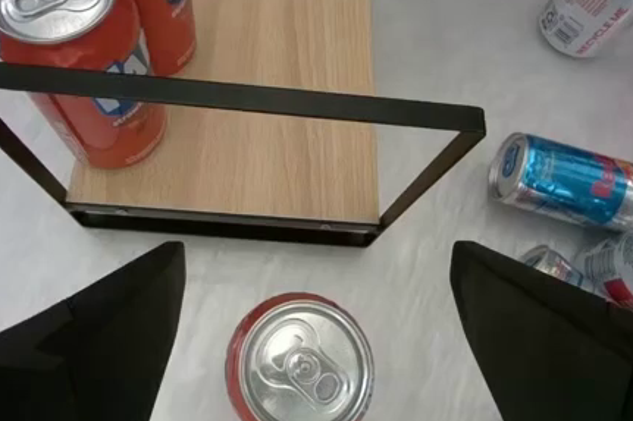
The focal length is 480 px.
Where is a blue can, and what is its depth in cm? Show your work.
Position in the image: (586, 188)
Endpoints: (592, 225), (611, 159)
Size in pixels = sqrt((611 - 592)^2 + (225 - 159)^2) = 69 px
True size ≈ 4.7 cm
Distance from the camera = focal length * true size / size in pixels = 480 * 4.7 / 69 = 32.7 cm
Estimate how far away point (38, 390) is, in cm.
5.2
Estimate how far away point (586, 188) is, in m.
0.315
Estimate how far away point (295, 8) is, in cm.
36.2
